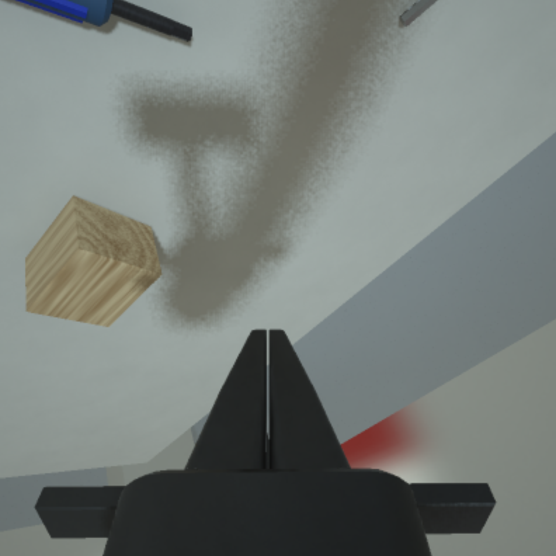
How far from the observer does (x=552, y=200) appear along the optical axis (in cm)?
222.2

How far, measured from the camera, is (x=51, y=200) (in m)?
0.290

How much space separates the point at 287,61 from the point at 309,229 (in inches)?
6.40

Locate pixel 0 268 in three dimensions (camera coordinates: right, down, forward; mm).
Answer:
(-204, -7, 321)

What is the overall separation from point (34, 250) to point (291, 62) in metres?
0.217

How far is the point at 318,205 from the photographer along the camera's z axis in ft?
1.249

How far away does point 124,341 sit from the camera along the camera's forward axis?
17.72 inches

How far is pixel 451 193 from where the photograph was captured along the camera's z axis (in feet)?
1.412

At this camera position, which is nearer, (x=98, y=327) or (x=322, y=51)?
(x=322, y=51)

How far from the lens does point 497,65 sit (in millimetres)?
323

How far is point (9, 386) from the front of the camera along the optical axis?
0.447 m

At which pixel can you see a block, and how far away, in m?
(90,264), 0.277 m

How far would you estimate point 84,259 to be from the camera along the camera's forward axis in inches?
10.69

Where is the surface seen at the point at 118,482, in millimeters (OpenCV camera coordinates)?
(-855, 1096, 2311)

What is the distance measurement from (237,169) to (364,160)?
0.348 ft

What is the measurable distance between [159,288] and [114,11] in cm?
23.8
